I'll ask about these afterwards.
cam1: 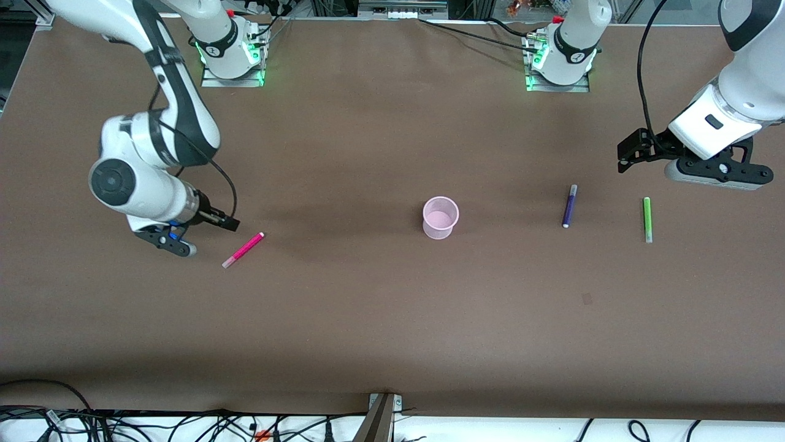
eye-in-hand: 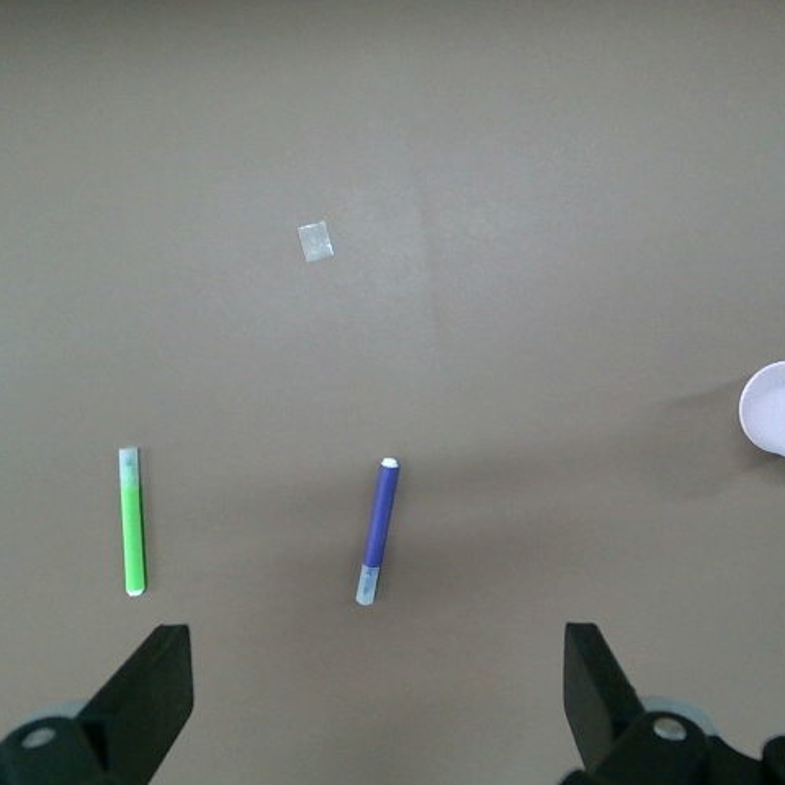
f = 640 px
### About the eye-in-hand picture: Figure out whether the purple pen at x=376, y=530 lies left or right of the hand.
left

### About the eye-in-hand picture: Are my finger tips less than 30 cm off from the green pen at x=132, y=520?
no

